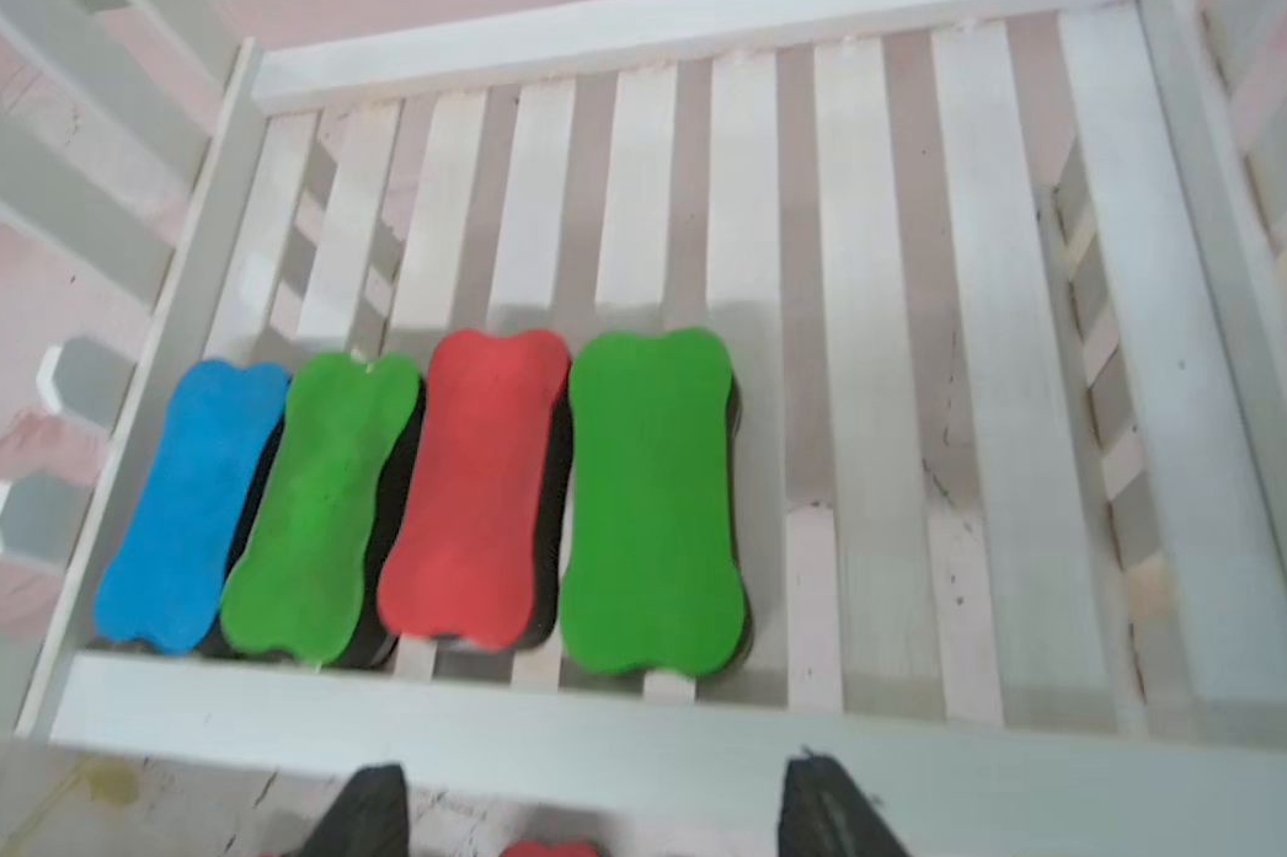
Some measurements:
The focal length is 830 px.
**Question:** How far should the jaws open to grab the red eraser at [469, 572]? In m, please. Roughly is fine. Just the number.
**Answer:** 0.04

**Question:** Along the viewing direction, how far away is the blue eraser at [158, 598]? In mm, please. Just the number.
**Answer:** 203

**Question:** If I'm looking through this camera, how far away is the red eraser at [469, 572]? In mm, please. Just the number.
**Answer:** 182

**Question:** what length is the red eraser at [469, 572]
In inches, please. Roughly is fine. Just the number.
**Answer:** 3

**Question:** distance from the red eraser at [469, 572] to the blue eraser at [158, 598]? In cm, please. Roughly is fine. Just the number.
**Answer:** 8

